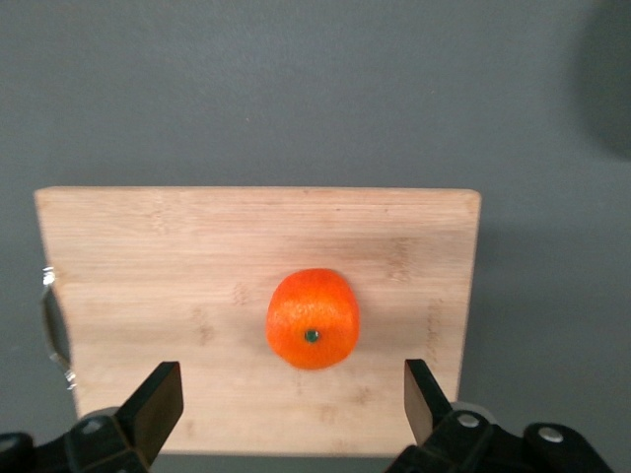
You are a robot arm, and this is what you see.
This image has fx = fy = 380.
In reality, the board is 331 mm wide.
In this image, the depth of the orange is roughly 250 mm.
